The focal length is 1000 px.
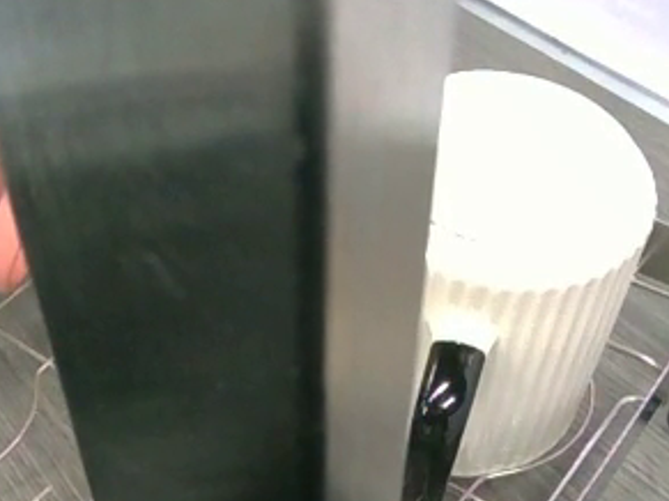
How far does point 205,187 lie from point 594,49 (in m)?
0.586

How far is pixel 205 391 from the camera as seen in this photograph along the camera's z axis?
0.059 meters

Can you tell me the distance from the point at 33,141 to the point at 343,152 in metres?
0.017

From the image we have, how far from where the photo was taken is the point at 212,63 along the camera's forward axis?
48 millimetres

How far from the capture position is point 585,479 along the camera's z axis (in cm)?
37.1

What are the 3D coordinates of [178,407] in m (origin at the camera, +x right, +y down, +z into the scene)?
(-0.010, 0.010, 0.061)

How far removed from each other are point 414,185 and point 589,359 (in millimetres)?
252

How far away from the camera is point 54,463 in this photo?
0.377m

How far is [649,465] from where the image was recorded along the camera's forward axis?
37.5 cm

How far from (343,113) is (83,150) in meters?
0.014

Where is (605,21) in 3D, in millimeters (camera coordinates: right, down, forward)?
(153, -128, 591)

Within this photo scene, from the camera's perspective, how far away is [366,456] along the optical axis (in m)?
0.066

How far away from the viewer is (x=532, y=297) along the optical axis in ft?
0.844

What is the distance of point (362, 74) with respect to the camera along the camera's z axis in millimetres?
50

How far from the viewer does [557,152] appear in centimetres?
28.0

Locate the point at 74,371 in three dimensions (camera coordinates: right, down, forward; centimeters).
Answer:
(-1.6, 0.8, 6.1)
